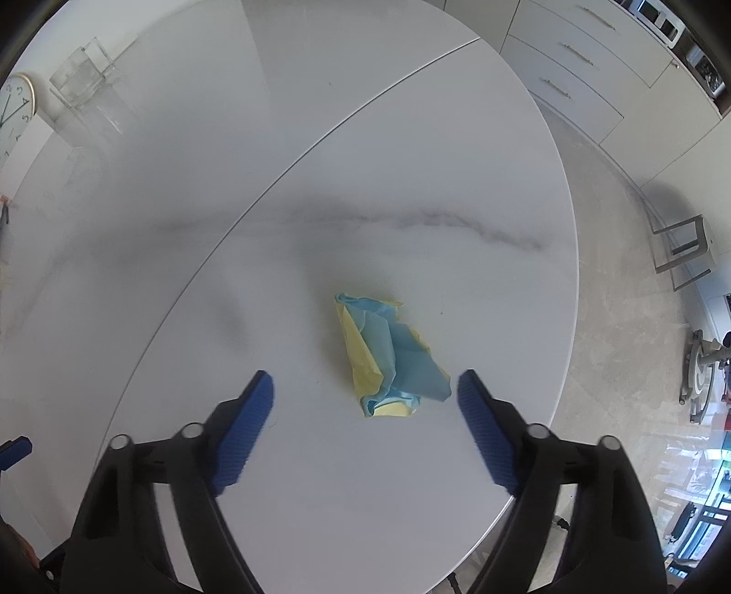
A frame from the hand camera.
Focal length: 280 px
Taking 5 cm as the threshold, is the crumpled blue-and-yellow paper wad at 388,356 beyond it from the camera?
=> yes
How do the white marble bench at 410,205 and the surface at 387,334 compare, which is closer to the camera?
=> It's the surface at 387,334.
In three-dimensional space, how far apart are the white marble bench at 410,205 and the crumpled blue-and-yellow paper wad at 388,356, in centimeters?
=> Just about 9.0 cm.
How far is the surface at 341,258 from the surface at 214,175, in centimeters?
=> roughly 11.3 cm
